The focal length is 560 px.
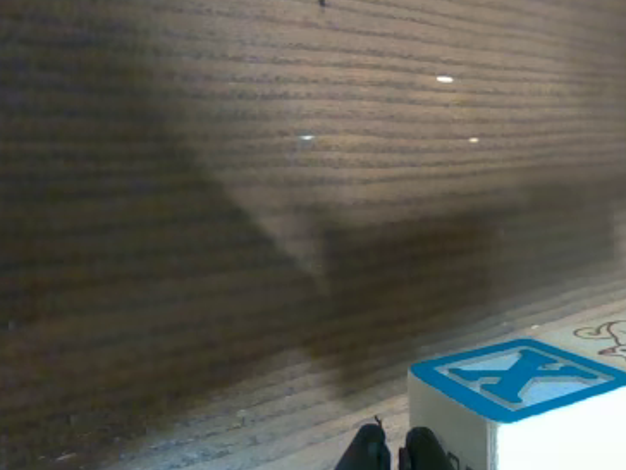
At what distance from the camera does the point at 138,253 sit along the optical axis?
10.6cm

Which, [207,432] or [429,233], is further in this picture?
[429,233]

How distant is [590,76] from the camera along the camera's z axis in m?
0.17

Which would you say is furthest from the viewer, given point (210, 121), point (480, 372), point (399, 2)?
point (399, 2)

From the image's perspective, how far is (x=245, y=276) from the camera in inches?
4.53

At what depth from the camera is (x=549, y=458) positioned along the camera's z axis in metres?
0.08

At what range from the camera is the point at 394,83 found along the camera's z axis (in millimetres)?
134

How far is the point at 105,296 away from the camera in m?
0.10

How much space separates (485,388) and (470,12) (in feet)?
0.35

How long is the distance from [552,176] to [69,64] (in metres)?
0.13

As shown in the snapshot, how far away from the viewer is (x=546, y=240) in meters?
0.16

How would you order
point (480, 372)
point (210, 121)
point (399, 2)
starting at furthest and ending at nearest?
1. point (399, 2)
2. point (210, 121)
3. point (480, 372)

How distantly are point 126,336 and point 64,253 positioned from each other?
0.02 m

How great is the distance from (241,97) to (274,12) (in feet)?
0.07

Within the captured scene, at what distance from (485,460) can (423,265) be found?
0.07 meters

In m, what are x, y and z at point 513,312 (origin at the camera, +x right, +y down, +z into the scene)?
(0.058, 0.022, 0.154)

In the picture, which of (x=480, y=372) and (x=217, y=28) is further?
(x=217, y=28)

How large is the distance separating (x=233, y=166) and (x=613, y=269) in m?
0.14

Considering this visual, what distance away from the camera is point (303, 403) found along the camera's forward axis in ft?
0.40

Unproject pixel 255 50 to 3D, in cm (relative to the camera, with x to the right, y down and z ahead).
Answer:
(-1.1, -3.7, 11.7)

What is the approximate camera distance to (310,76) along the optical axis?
12.3cm

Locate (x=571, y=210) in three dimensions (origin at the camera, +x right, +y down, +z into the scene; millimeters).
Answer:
(82, -8, 168)
